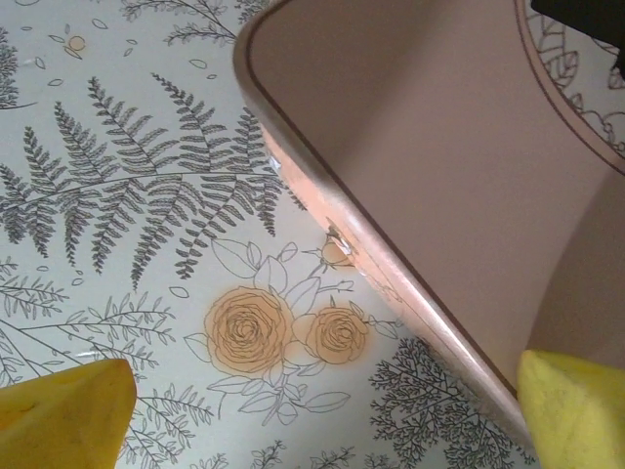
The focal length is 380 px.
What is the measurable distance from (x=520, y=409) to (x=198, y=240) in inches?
5.54

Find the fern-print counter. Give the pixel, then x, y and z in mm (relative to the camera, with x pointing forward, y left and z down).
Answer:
[127, 195], at (177, 88, -18)

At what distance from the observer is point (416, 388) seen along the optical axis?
17.6 centimetres

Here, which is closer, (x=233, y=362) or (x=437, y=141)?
(x=437, y=141)

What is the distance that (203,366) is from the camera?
0.566 ft

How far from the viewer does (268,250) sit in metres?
0.178

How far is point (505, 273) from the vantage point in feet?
0.315

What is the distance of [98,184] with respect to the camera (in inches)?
6.98

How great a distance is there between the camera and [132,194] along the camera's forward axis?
0.178 m

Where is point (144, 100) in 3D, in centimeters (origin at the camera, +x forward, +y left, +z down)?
(18.2, 8.3, -6.5)

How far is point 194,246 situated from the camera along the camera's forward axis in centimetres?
17.7

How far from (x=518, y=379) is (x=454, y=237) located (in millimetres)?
38

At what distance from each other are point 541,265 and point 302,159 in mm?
67

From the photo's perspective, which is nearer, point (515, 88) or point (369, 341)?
point (515, 88)

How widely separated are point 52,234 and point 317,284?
0.411 feet

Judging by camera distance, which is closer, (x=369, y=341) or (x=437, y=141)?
(x=437, y=141)

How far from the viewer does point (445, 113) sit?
9.9 centimetres

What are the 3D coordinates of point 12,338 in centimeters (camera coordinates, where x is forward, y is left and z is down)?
(16.9, 13.7, 4.7)
